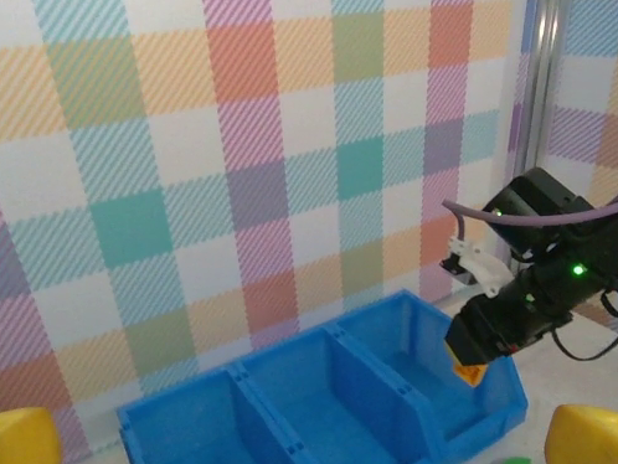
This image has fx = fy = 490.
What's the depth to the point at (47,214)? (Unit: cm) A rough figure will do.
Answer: It's 54 cm away.
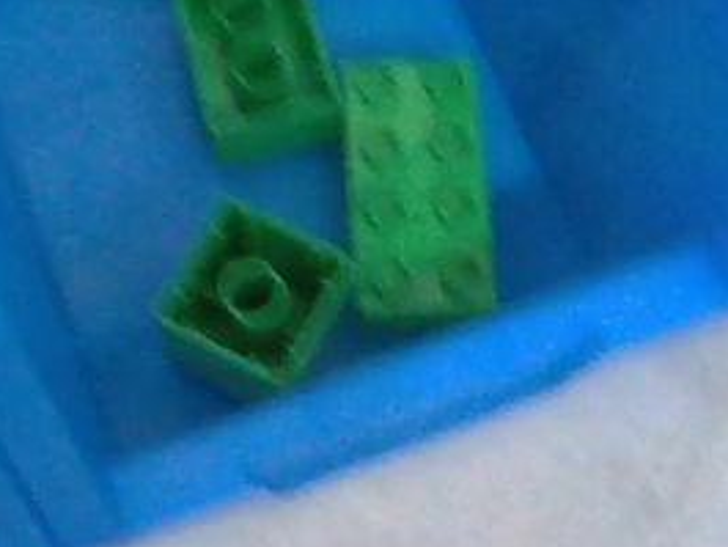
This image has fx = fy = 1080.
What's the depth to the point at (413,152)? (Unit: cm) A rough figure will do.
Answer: It's 27 cm away.
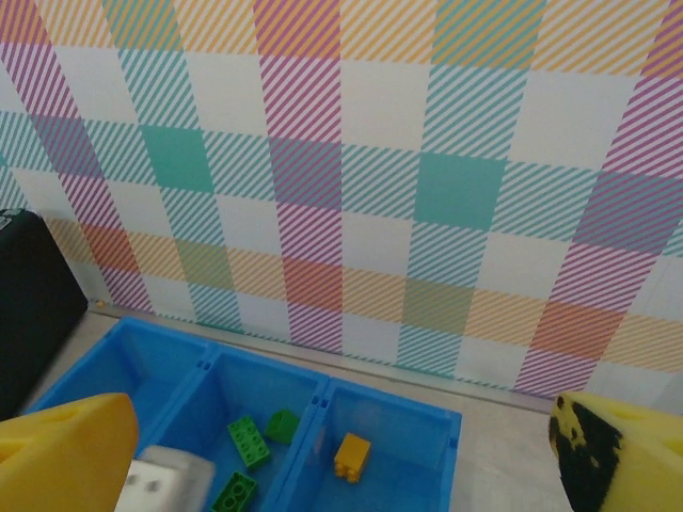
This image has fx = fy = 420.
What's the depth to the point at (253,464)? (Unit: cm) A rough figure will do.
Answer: It's 51 cm away.
